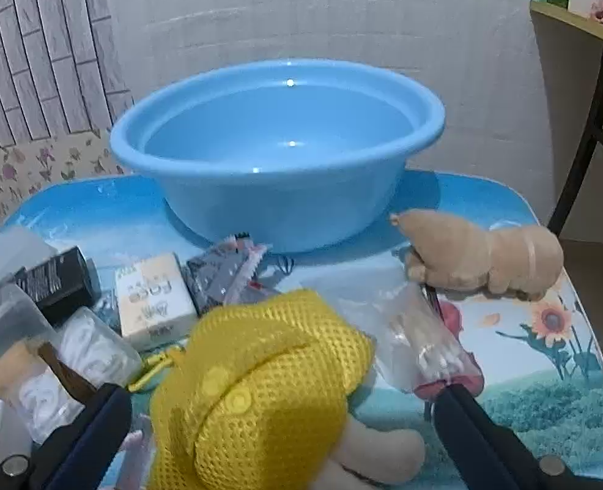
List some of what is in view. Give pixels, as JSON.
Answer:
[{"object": "yellow mesh-covered plush toy", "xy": [254, 414]}, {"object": "round blue plastic basin", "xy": [282, 152]}]

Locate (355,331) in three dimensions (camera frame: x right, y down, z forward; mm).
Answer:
(22, 35, 151)

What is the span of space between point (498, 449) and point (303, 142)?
1.146ft

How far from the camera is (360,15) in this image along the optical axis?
0.638 metres

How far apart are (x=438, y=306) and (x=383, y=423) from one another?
91 millimetres

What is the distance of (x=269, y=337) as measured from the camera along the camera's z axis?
5.50 inches

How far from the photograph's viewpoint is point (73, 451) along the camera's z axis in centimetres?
6.1

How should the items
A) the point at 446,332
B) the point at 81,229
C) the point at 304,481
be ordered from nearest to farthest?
the point at 304,481 → the point at 446,332 → the point at 81,229

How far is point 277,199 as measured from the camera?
8.35 inches

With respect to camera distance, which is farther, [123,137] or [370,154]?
[123,137]

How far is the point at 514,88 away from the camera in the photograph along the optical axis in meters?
0.694

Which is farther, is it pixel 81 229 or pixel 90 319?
pixel 81 229

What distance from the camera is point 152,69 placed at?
0.724 metres

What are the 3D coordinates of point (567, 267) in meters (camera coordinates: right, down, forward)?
(0.845, 0.051, 0.970)

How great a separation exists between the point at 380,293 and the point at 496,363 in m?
0.088

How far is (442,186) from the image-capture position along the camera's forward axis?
342 millimetres

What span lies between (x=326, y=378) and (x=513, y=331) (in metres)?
0.151

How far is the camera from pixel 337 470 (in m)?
0.126
